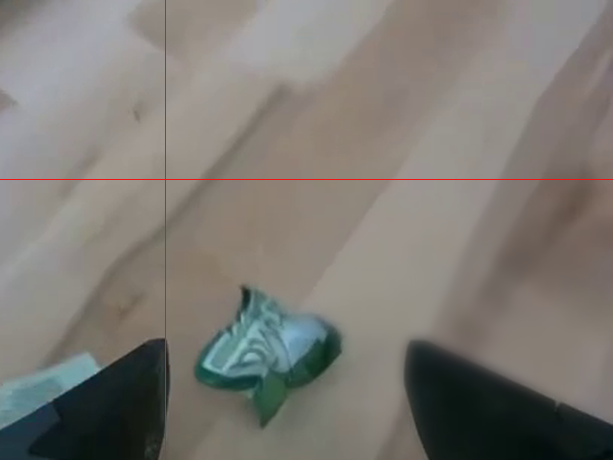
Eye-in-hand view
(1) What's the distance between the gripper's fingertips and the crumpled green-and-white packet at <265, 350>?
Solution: About 3.1 cm
